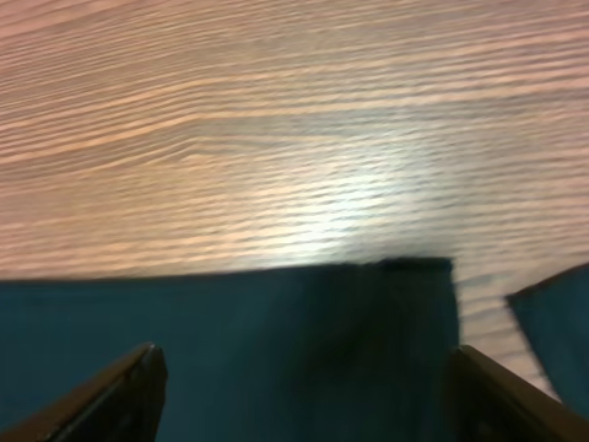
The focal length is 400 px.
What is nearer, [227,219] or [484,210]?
[484,210]

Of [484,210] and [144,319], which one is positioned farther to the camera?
[144,319]

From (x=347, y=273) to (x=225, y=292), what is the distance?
2.66 inches

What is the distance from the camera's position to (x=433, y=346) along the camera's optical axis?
197mm

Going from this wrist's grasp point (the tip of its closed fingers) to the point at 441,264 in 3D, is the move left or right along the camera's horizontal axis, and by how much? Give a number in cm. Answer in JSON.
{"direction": "right", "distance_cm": 7.2}

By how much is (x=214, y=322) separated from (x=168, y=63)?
0.153m

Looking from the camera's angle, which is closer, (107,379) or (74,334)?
(107,379)

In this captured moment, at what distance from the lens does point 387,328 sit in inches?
7.93

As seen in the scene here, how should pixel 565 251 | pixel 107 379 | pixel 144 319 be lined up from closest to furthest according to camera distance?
pixel 107 379 → pixel 565 251 → pixel 144 319

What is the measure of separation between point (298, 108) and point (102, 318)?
16.4cm

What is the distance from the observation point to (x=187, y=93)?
23.2 cm

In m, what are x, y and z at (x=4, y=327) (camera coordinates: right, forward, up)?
(-0.175, 0.241, -0.064)

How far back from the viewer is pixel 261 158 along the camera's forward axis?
0.724 ft

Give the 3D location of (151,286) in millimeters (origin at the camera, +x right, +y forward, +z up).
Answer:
(-81, 227, -37)

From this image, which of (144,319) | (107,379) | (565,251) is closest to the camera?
(107,379)

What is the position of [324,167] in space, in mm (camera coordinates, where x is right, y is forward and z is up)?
(16, 214, 29)

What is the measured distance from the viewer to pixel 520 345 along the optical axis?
189mm

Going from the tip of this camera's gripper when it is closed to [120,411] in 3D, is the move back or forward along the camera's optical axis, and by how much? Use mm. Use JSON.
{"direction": "back", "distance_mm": 20}

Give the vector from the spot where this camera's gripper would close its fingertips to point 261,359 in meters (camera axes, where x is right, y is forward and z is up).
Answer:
(-0.019, 0.117, -0.039)

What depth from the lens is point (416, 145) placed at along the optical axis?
8.10 inches

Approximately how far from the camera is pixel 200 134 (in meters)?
0.229

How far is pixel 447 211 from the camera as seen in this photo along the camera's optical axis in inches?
7.88

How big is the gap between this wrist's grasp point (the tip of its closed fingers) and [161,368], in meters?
0.034

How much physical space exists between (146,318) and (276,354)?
7.7 centimetres

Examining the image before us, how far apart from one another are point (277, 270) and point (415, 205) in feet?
0.261

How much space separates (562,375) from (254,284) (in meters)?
0.156

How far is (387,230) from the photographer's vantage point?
0.674 ft
